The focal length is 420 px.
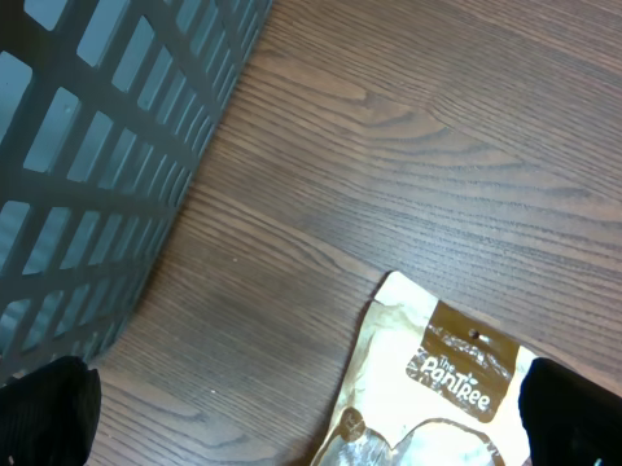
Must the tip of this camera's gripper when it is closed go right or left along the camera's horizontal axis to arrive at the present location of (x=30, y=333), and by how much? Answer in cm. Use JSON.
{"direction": "left", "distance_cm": 11.6}

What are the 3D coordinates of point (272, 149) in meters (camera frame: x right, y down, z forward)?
(-0.031, -0.067, 0.336)

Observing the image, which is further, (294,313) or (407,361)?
(294,313)

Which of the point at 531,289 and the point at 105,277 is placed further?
the point at 531,289

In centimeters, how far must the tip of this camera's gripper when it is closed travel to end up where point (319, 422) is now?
25.7

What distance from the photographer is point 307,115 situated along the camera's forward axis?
336 millimetres

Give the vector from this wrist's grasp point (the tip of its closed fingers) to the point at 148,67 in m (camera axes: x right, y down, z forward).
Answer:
(-0.064, -0.104, 0.080)

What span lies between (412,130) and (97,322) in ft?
0.867

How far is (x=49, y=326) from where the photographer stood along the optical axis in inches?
7.50

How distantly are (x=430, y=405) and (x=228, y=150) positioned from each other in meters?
0.246

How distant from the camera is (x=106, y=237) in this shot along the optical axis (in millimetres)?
211

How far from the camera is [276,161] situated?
33.5cm

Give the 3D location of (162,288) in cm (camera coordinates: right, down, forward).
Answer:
(-11.9, 4.4, 33.3)

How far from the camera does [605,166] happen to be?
32.9 cm

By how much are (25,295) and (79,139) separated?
66 millimetres

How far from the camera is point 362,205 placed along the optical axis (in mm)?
332

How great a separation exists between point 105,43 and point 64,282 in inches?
4.22

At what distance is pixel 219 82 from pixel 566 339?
1.041 ft

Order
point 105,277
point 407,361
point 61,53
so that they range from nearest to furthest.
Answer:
1. point 61,53
2. point 105,277
3. point 407,361

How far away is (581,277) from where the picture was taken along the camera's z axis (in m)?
0.326

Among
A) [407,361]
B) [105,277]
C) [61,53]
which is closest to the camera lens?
[61,53]

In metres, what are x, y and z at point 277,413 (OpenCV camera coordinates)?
(-0.026, 0.141, 0.327)

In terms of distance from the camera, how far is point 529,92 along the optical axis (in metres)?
0.333

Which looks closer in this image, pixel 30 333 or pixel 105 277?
pixel 30 333

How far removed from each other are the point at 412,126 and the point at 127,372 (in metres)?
0.300

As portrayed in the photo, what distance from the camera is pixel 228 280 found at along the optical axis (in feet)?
1.089

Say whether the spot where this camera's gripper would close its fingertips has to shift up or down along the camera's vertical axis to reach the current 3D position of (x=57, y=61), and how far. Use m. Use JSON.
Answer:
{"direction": "up", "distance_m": 0.084}
